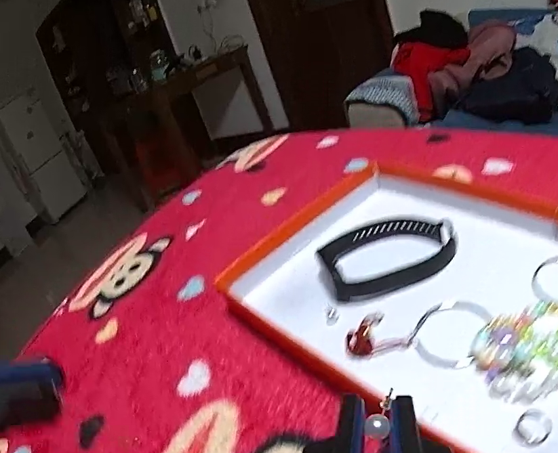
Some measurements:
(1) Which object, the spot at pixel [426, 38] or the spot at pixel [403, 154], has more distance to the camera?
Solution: spot at pixel [426, 38]
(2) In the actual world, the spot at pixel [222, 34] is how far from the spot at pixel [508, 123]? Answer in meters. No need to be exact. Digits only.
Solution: 2.1
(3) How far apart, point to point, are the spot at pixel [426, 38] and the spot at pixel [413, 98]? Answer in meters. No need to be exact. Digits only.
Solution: 0.3
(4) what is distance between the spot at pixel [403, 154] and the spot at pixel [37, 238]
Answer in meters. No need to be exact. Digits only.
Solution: 4.6
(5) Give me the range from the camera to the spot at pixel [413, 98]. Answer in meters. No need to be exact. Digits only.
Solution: 1.3
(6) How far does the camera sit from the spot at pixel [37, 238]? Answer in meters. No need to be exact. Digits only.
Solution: 4.1
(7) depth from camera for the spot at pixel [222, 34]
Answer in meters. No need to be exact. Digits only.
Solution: 2.6
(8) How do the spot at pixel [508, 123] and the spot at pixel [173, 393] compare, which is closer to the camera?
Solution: spot at pixel [173, 393]
